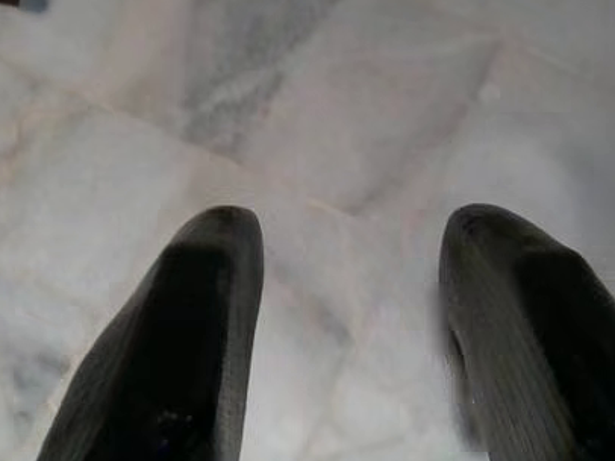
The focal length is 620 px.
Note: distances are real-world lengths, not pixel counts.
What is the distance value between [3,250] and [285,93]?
1.327 feet

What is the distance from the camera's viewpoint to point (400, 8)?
66.6 cm

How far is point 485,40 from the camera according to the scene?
654mm

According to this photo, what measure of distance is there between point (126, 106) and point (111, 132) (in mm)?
36

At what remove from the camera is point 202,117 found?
70.9cm

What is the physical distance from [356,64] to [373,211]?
0.546 ft

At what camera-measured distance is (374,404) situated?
68.1 centimetres

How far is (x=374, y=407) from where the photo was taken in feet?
2.234

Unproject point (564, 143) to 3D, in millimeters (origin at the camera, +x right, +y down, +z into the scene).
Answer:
(275, -94, 646)

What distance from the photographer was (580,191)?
25.39 inches

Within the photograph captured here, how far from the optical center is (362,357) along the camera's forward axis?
2.239ft

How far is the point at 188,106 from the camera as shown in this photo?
71.2cm

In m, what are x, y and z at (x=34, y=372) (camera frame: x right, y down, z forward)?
(-0.335, 0.173, 0.759)

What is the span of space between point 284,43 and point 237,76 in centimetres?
6.7

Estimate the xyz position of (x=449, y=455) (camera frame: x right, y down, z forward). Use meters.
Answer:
(0.151, 0.239, 0.669)

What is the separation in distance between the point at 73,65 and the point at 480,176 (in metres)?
0.514

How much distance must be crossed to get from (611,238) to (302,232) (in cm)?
33.0

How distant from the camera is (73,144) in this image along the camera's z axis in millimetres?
744
